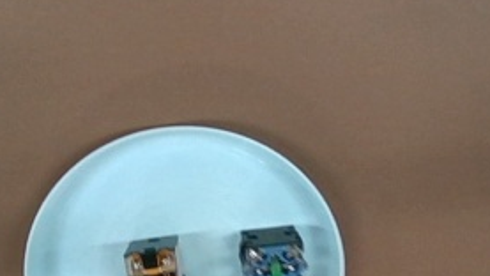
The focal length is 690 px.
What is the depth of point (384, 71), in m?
0.38
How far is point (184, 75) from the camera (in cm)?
37.7
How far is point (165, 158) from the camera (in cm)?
39.2
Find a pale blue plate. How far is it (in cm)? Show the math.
Position in the image: (202, 184)
Edge pixels: (25, 270), (344, 270)
Size in the image = 344 - 25 = 319 px
Real size ~ 18.5 cm
Distance = focal length * real size / size in the image = 690 * 18.5 / 319 = 40.0 cm
